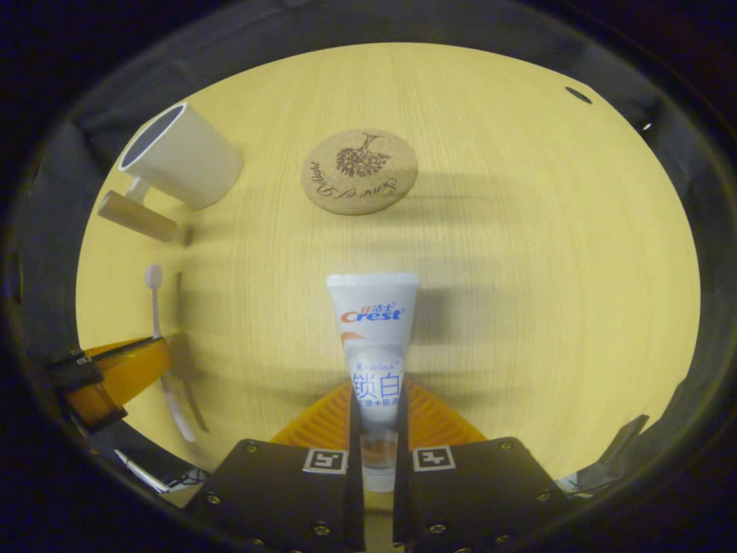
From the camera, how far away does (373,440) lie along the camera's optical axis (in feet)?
0.37

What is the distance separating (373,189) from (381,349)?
0.414ft

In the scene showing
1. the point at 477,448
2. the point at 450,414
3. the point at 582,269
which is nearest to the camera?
the point at 477,448

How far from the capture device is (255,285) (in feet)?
0.57

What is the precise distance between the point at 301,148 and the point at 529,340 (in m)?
0.26

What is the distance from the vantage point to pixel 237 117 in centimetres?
22.1

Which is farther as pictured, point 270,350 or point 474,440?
point 270,350

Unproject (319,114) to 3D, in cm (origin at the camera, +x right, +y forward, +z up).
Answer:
(-5.1, 19.8, 18.7)

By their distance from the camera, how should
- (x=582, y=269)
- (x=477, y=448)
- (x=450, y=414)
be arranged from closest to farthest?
(x=477, y=448) → (x=450, y=414) → (x=582, y=269)

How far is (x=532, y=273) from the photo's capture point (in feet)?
0.49

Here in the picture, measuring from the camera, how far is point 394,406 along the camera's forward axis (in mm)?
118

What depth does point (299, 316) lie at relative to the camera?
0.17 m

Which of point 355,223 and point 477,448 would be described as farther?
point 355,223

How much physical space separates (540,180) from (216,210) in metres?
0.29

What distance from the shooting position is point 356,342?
109 mm

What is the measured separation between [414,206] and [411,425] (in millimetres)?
154

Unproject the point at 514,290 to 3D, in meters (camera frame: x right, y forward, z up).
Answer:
(0.100, 0.148, -0.011)

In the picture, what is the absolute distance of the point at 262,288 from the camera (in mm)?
173

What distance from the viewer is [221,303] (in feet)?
0.58

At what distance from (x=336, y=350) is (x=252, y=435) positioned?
12.6 cm

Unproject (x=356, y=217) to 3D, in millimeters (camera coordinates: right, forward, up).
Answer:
(-9, 172, 48)

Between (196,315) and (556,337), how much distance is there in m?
0.29
